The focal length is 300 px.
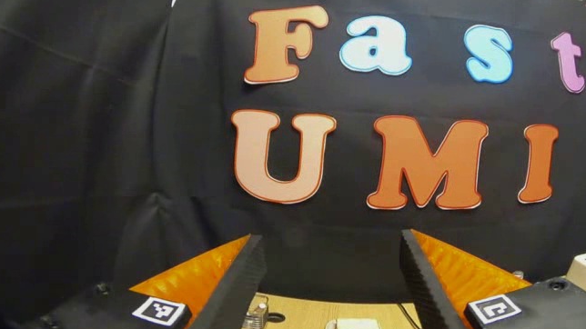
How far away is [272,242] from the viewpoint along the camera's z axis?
0.861m

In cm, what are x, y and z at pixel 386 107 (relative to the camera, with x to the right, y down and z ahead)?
(26.6, -18.0, 78.5)

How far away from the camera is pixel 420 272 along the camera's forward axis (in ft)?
0.350

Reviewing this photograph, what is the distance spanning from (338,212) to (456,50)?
0.680 metres

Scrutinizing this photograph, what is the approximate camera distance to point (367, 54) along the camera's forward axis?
2.625ft

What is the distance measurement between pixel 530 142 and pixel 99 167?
4.109ft

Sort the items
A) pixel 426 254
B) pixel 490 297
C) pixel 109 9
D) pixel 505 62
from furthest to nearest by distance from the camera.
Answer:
1. pixel 505 62
2. pixel 109 9
3. pixel 426 254
4. pixel 490 297

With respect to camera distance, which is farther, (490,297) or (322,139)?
(322,139)

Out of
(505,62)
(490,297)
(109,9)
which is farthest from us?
(505,62)

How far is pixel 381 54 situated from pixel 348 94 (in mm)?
182

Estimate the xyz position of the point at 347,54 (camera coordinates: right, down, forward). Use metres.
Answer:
(0.162, -0.378, 0.810)

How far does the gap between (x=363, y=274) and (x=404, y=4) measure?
0.998 m

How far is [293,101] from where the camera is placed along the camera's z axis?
0.833m

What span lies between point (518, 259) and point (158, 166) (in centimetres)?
123.6

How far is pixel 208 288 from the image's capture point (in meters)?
0.105

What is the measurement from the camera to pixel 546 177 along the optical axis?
2.313 ft

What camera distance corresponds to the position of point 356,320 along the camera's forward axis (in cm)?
64.3

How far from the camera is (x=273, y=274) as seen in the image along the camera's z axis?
0.867m

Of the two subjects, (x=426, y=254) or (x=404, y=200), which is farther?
(x=404, y=200)

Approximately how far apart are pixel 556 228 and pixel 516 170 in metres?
0.352

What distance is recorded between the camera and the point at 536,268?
72.0 centimetres

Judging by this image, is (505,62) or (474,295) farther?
(505,62)

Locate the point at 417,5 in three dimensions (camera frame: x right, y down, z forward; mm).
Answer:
(416, -594, 774)
